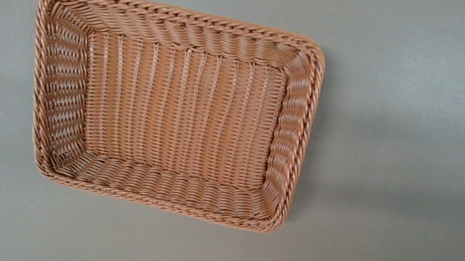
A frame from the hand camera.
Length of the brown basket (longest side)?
Maybe 34.5cm.
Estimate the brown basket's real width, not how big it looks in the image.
24.5cm, roughly.
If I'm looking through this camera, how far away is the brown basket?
Approximately 37.9cm.
